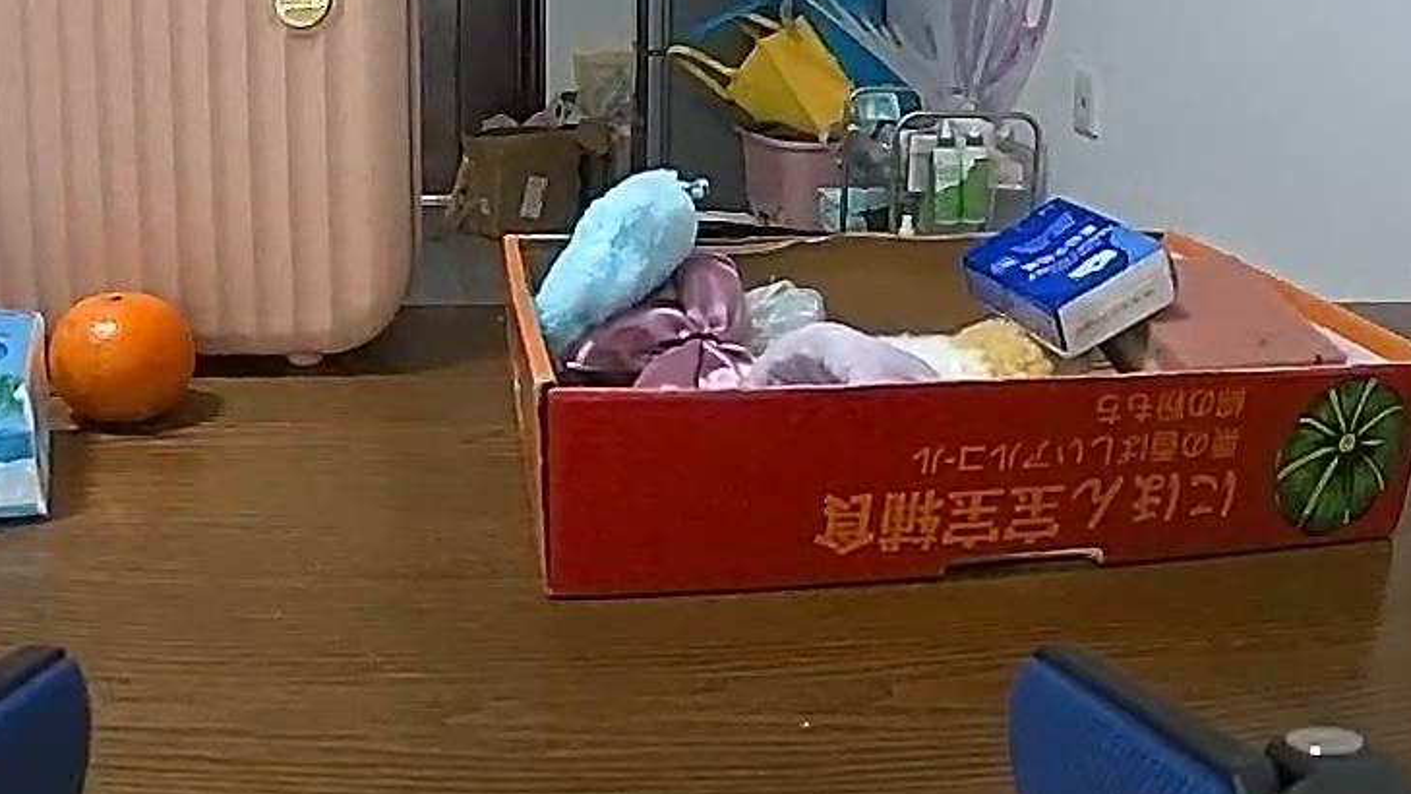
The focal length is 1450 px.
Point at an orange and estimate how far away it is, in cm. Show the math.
Position in the image: (122, 361)
Opposite edges: (120, 291), (120, 428)
Span in the image = 428 - 291 = 137 px
Actual span ≈ 5.9 cm
Distance = focal length × actual span / span in the image = 1450 × 5.9 / 137 = 62.4 cm
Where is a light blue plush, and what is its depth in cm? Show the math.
Position in the image: (620, 250)
Opposite edges: (537, 315), (694, 195)
Span in the image = √((694 - 537)² + (315 - 195)²) = 198 px
Actual span ≈ 7.7 cm
Distance = focal length × actual span / span in the image = 1450 × 7.7 / 198 = 56.4 cm
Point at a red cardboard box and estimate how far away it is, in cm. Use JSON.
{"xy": [974, 492], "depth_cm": 45.6}
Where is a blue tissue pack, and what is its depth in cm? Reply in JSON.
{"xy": [1071, 274], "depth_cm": 51.4}
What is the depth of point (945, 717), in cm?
38.3
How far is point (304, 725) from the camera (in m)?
0.38
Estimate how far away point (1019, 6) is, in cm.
234.1
